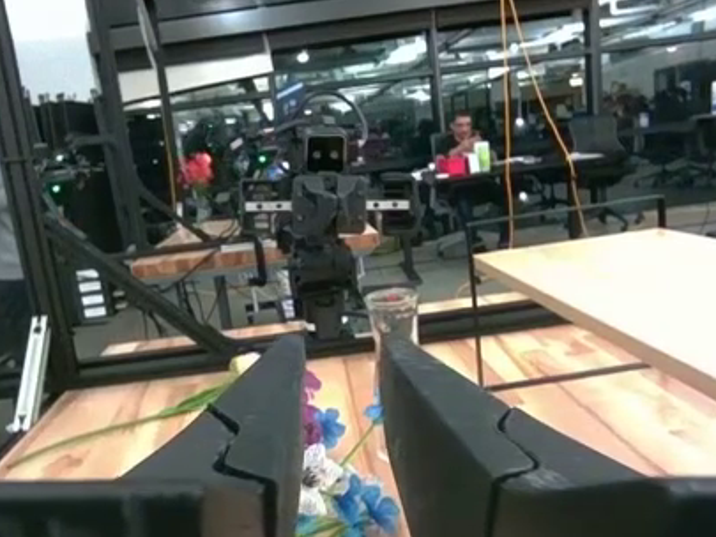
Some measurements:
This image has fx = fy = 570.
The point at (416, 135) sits 14.5 feet from the camera.
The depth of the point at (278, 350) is 0.3 feet.
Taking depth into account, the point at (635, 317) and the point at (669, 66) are 15.9 feet apart.
